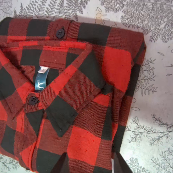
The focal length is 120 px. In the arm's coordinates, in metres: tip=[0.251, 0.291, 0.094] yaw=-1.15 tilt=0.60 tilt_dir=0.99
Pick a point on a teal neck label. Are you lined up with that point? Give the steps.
Teal neck label: at (41, 79)
Spot straight below the gripper: (103, 140)
Gap right in the picture ≈ -0.084 m
Gap up in the picture ≈ 0.069 m
Picture right, in the arm's axes = (cos(yaw), sin(yaw)) = (cos(-1.15), sin(-1.15)) = (0.408, -0.913)
Picture up, in the arm's axes = (-sin(yaw), cos(yaw)) = (0.913, 0.408)
Move = gap right × picture right + gap up × picture up = -0.084 × (0.408, -0.913) + 0.069 × (0.913, 0.408) = (0.029, 0.105) m
Target = tip + move = (0.251, 0.291) + (0.029, 0.105) = (0.280, 0.396) m
Distance to move = √(0.029² + 0.105²) = 0.109 m
Lined up (within 0.02 m)? 0.109 ≥ 0.02, so no
